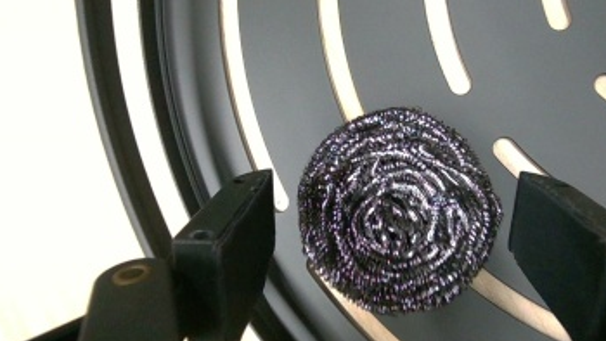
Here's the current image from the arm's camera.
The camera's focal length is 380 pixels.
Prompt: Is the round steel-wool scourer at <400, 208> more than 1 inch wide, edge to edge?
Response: Yes.

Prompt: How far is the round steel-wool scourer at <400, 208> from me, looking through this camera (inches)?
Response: 4 inches.

